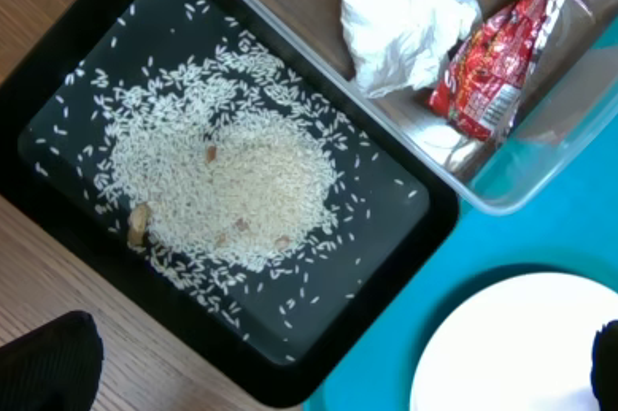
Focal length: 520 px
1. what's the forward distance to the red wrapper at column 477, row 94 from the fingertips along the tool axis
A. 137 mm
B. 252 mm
B
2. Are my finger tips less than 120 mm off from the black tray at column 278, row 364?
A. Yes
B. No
B
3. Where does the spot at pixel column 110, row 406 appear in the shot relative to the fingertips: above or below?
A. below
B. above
A
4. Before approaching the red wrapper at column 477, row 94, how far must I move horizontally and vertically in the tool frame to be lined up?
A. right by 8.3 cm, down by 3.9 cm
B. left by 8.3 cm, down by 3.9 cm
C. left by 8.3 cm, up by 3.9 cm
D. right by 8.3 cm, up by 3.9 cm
A
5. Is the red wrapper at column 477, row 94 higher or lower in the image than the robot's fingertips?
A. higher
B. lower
A
